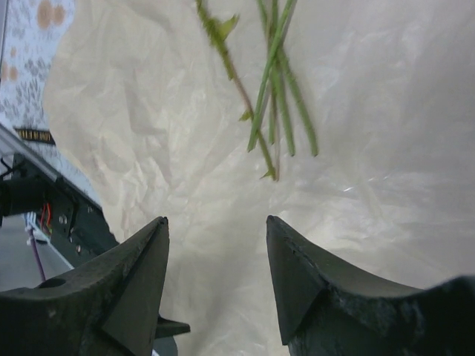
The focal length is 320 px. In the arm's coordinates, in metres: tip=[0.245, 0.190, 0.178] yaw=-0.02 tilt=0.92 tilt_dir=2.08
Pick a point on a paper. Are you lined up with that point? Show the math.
Paper: pixel (409, 196)
Spot straight below the gripper: (325, 181)
Offset right in the image ≈ 0.067 m
Offset up in the image ≈ -0.009 m
Image right, in the arm's axes = (cos(yaw), sin(yaw)) = (cos(-0.02), sin(-0.02)) = (1.000, -0.020)
Image up, in the arm's axes = (-sin(yaw), cos(yaw)) = (0.020, 1.000)
Move = offset right * image right + offset up * image up = 0.067 * (1.000, -0.020) + (-0.009) * (0.020, 1.000) = (0.067, -0.010) m
Target = tip + move = (0.245, 0.190) + (0.067, -0.010) = (0.312, 0.180) m
Distance to move = sqrt(0.067^2 + (-0.010)^2) = 0.068 m
Lined up (within 0.02 m)? 0.068 >= 0.02, so no
